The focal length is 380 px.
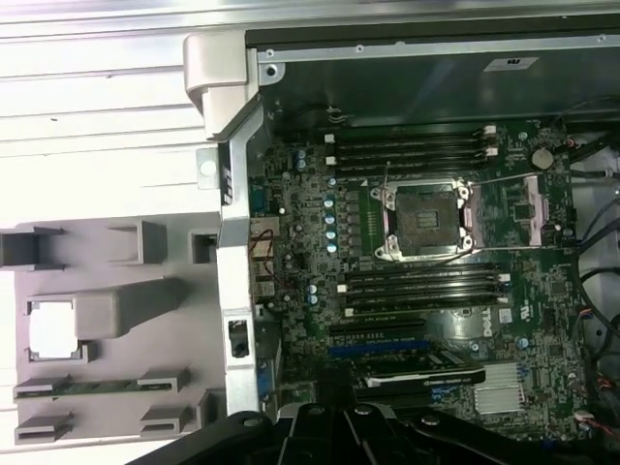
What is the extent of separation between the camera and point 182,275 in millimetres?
366

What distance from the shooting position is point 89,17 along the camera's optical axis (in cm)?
38.0

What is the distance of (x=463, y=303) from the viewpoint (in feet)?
1.168

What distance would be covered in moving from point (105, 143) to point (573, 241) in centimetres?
46.4

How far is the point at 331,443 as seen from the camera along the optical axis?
93 millimetres

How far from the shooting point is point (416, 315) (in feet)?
1.169

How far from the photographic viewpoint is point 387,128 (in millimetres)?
363

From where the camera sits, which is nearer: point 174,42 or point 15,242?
point 15,242

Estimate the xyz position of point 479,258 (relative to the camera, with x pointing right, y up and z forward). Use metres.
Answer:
(0.160, -0.020, 0.361)

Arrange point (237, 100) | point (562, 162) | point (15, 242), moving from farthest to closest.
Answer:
1. point (562, 162)
2. point (15, 242)
3. point (237, 100)

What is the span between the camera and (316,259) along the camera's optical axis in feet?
1.172

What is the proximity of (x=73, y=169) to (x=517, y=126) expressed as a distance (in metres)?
0.436

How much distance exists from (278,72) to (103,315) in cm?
17.5

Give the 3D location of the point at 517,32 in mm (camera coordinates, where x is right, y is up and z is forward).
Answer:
(118, 116, 215)

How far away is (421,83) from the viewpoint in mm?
267

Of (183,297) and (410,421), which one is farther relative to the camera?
(183,297)

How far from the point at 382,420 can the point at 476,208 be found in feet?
0.955
